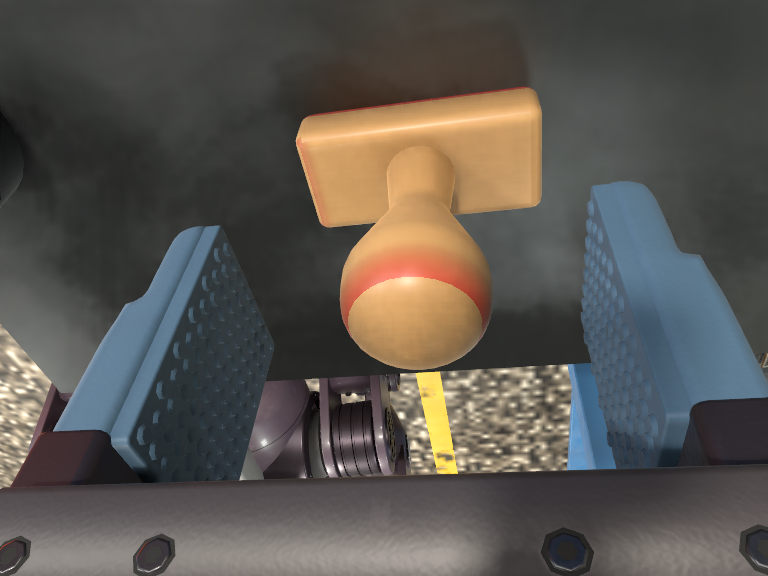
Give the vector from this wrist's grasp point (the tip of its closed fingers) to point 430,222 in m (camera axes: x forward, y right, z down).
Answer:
(-0.013, 0.003, -0.010)

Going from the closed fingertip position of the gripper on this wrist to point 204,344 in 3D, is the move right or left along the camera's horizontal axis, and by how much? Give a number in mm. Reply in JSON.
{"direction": "left", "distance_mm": 39}

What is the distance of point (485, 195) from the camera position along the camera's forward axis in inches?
6.31

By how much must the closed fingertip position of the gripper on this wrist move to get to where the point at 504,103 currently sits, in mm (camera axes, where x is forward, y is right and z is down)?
(16, 23, -42)

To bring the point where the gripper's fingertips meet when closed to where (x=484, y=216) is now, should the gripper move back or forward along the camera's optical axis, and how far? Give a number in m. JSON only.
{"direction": "forward", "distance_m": 0.055}

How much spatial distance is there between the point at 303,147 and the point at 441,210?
4.5 centimetres

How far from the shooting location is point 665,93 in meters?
0.155

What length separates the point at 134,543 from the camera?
67mm

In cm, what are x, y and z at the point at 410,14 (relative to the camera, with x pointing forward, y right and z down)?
(14.6, 0.6, -6.6)

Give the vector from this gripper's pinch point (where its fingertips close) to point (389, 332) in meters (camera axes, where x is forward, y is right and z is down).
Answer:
(-0.018, -0.005, 0.011)

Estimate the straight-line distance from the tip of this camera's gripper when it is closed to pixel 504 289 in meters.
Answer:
0.083

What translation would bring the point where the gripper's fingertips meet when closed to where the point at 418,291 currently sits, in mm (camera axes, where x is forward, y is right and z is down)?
(-21, 0, 3)

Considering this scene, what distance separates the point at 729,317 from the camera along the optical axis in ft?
0.274

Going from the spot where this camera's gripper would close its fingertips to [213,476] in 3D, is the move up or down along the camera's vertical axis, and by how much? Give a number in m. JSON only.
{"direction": "down", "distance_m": 0.038}

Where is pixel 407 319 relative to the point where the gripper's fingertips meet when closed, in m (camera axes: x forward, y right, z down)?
(-0.020, -0.001, 0.009)

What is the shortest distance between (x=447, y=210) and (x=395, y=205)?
12 millimetres

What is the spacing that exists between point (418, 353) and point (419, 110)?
0.225 feet

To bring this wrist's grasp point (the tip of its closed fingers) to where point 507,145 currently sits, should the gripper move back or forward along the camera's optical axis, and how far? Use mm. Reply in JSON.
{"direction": "forward", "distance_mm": 18}

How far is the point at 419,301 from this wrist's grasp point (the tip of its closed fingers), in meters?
0.022

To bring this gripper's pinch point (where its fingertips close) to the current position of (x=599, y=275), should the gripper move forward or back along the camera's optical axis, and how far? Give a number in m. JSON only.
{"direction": "back", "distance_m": 0.024}
